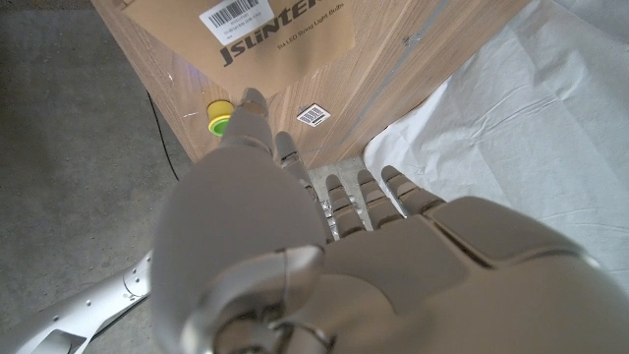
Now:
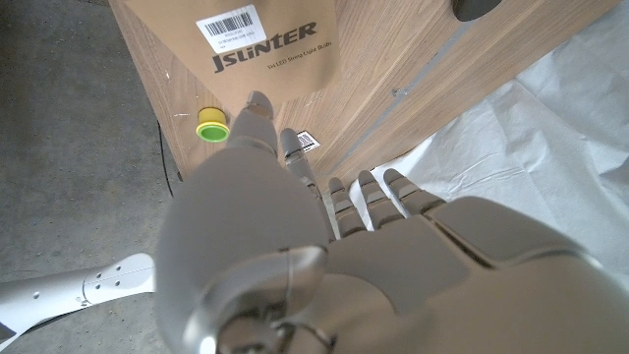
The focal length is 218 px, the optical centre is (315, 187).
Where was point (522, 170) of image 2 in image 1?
[554, 99]
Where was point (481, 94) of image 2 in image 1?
[502, 21]
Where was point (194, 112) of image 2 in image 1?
[202, 109]
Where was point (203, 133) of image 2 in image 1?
[216, 129]
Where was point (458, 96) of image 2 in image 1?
[476, 29]
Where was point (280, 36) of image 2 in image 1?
[288, 10]
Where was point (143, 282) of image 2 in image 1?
hidden
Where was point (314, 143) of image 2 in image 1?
[324, 114]
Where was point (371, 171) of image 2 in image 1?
[385, 130]
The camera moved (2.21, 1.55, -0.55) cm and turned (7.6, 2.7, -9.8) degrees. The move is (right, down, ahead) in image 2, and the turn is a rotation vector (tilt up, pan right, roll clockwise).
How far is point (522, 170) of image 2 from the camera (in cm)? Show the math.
Match in image 1: (554, 99)
Lens distortion: small, but non-square pixels can throw off triangulation
Depth by eye ≈ 51.3 cm
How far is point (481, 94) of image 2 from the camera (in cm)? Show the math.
Match in image 1: (502, 21)
Lens distortion: small, but non-square pixels can throw off triangulation
Depth by eye ≈ 54.6 cm
